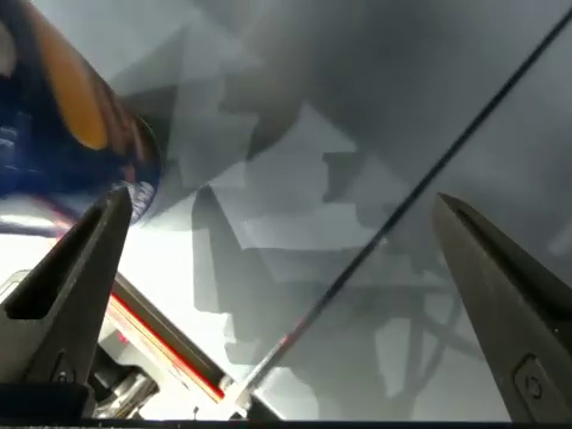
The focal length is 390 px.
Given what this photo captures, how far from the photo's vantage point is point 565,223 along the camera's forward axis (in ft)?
0.670

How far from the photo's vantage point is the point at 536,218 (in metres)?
0.204

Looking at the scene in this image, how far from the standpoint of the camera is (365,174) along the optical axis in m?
0.200

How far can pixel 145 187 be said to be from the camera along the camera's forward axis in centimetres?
16.3

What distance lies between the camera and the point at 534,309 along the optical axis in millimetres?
80

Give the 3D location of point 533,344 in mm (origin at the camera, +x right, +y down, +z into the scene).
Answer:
(48, 26, 80)

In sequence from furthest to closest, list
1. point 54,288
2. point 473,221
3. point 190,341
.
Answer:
point 190,341 > point 473,221 > point 54,288

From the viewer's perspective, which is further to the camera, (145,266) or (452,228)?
(145,266)

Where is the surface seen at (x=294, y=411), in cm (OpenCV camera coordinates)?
(0.4, 9.1, 18.1)

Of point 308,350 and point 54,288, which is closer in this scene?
point 54,288

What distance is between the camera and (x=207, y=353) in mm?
183

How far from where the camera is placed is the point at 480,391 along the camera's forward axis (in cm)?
18.9

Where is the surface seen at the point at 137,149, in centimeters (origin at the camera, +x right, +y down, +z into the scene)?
(-5.9, -2.6, 15.1)

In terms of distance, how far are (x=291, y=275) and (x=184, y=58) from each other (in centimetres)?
12.5

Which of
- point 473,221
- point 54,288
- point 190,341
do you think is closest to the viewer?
point 54,288

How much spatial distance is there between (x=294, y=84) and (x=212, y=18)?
57 mm

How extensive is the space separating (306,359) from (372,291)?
0.045 metres

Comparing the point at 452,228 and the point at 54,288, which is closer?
the point at 54,288

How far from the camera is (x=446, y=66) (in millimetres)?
211

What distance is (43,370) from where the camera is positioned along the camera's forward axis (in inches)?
2.57

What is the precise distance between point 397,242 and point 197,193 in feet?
0.333

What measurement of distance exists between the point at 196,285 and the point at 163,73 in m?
0.110

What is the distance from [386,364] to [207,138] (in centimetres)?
13.9
